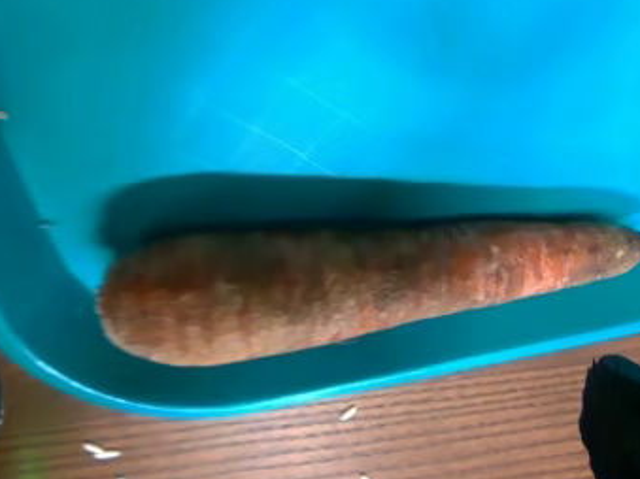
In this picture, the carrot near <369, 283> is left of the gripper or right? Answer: Right.
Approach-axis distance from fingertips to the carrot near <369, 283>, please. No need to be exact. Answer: 31 mm.
